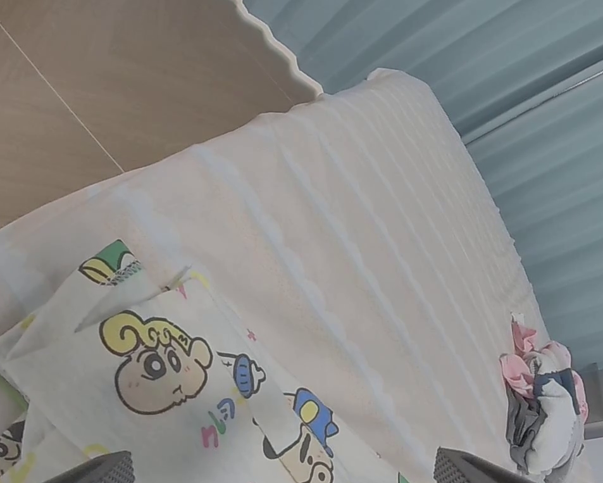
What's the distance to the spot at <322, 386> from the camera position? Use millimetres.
About 207 millimetres.
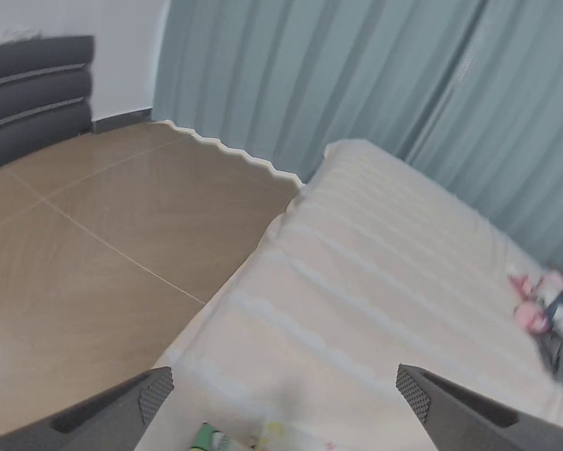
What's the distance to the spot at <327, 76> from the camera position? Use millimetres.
About 1173 millimetres.
